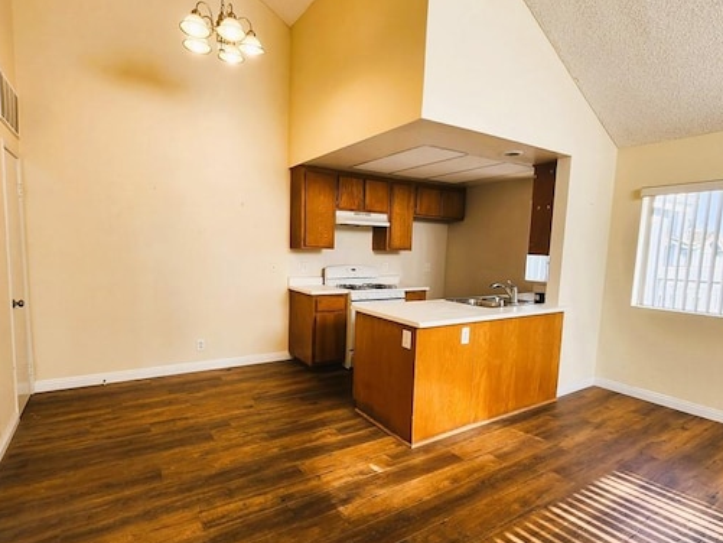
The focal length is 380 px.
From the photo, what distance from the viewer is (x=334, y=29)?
359cm

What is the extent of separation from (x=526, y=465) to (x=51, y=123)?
4638 millimetres

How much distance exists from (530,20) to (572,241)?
1895mm

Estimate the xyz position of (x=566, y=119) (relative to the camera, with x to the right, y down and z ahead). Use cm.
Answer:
(177, -131, 348)

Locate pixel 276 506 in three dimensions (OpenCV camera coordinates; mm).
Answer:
(-471, 1289, 2031)

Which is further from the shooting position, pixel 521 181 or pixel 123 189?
pixel 521 181

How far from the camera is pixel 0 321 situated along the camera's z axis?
96.5 inches

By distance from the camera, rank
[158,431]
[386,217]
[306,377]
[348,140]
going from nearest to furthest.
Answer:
[158,431] < [348,140] < [306,377] < [386,217]

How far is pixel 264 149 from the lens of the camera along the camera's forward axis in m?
4.34

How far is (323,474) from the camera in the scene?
2342 mm

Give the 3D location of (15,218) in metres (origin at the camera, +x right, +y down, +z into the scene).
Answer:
(-2.75, -0.41, 2.92)

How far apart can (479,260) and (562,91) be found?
272 centimetres

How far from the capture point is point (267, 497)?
6.87ft

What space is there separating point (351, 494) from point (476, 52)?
2.99 meters

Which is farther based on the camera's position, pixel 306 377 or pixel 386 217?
pixel 386 217

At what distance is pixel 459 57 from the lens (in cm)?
269

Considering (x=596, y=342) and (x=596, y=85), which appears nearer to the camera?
(x=596, y=85)

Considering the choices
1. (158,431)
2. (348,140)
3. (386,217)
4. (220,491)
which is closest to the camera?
(220,491)

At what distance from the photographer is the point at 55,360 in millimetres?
3360

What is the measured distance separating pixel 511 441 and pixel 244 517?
1.99m

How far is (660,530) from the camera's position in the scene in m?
2.05

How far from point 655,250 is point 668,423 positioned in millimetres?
1575

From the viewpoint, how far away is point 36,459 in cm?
232
